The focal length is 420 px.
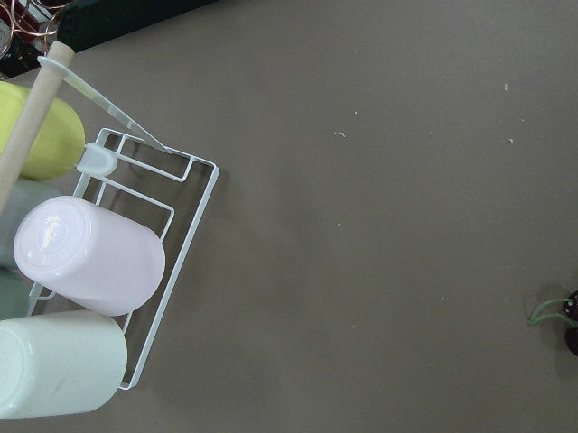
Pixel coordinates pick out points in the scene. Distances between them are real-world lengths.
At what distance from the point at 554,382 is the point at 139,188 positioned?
1.391 feet

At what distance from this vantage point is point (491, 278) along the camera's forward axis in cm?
37.8

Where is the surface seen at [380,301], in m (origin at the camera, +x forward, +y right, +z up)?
(0.385, 0.084, -0.076)

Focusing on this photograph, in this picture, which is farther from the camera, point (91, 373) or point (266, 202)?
point (266, 202)

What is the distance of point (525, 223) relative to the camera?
0.384 metres

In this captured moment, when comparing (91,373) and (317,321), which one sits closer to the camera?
(91,373)

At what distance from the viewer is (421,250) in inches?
15.33

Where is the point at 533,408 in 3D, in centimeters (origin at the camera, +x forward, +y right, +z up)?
(35.5, 20.7, -16.1)

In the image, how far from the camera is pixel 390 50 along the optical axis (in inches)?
16.90

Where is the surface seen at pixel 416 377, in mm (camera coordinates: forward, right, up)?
(370, 112, -140)

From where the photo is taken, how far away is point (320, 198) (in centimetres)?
40.9

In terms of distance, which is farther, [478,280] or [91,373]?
[478,280]

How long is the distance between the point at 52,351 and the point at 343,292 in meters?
0.237

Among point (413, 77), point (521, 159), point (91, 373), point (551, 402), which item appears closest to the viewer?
point (91, 373)

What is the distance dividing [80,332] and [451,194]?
33.0 centimetres

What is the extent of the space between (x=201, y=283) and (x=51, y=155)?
171 mm

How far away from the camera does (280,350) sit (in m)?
0.387

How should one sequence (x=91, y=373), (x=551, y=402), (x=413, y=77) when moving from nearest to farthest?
(x=91, y=373) → (x=551, y=402) → (x=413, y=77)

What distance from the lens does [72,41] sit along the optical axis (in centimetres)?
46.0

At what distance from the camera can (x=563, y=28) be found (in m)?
0.414

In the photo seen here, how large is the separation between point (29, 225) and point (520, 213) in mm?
395

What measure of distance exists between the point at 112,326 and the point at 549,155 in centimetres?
41.0

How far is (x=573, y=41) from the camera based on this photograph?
410 millimetres
